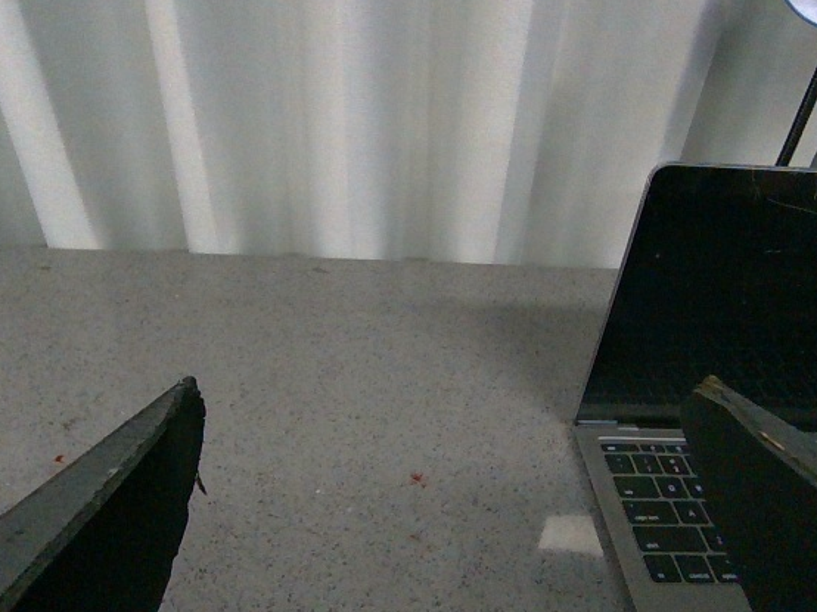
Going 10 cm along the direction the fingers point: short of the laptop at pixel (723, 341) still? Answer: Yes.
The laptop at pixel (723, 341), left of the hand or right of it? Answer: Right.
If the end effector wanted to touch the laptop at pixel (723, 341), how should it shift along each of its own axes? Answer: Right by 21.3 cm, down by 16.2 cm, forward by 23.6 cm.
